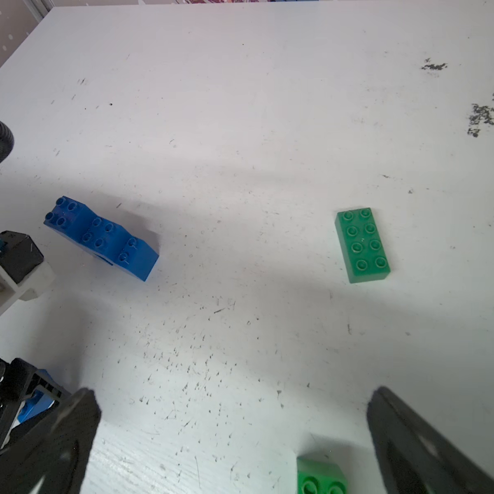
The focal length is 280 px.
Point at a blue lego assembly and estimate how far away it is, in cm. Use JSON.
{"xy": [99, 235], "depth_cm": 26.9}
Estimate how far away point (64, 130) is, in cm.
44.2
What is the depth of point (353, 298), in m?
0.259
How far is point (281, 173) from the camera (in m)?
0.331
